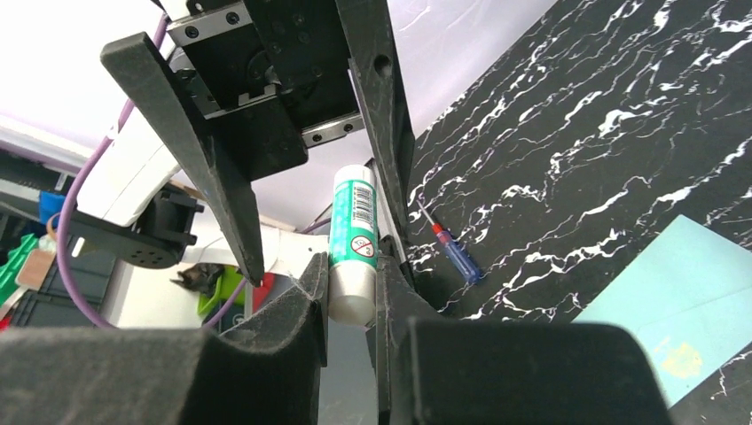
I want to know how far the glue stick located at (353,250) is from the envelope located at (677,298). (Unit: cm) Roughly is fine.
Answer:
37 centimeters
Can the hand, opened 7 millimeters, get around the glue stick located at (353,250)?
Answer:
no
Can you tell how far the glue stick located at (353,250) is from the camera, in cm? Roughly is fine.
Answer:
14 centimeters
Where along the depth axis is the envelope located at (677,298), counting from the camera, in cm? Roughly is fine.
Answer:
36 centimeters
